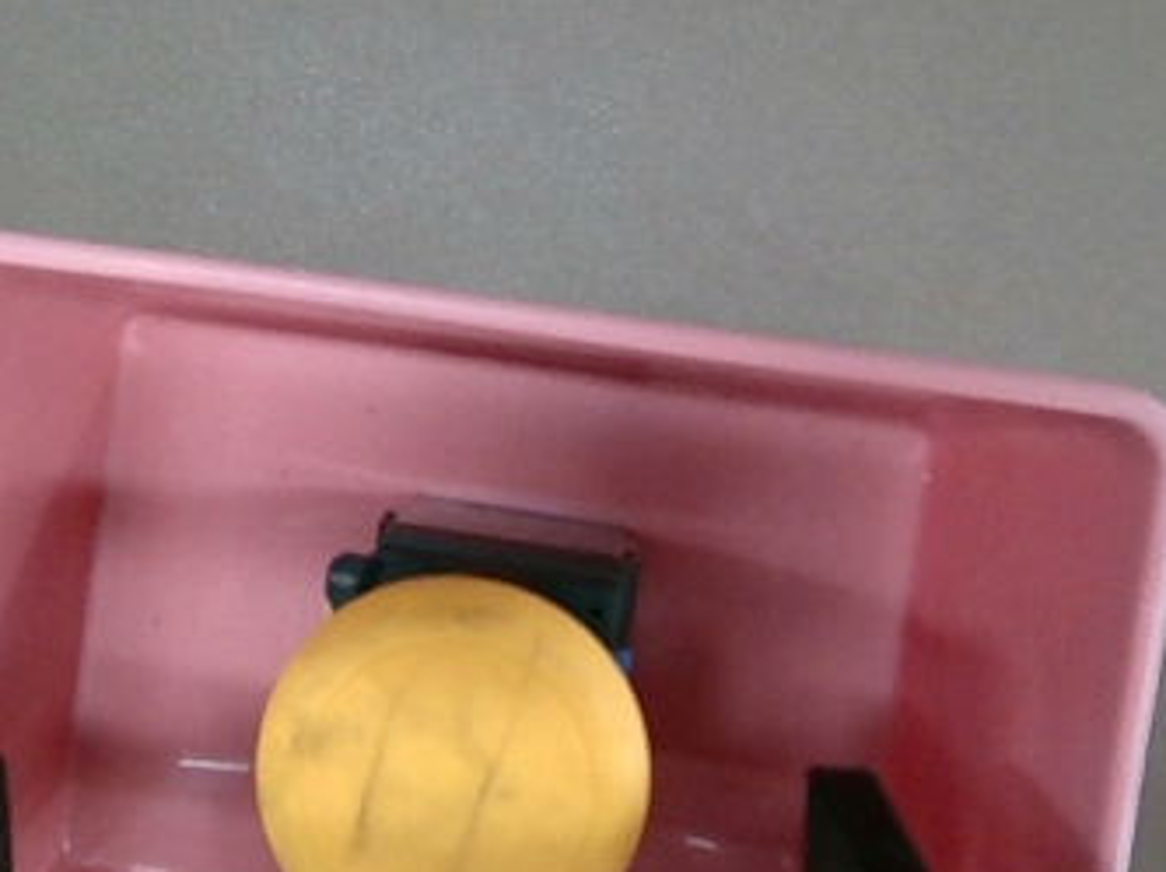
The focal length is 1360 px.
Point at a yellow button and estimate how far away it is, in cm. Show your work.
Pixel: (449, 737)
Opposite edges: (279, 686), (630, 862)
Size in pixels = sqrt((630 - 279)**2 + (862 - 686)**2) = 393 px
True size ~ 3.8 cm
Depth = focal length * true size / size in pixels = 1360 * 3.8 / 393 = 13.2 cm
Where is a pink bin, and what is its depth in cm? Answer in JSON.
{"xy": [99, 460], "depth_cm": 21.1}
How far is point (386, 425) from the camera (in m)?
0.210
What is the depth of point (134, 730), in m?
0.214
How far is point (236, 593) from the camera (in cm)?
21.2
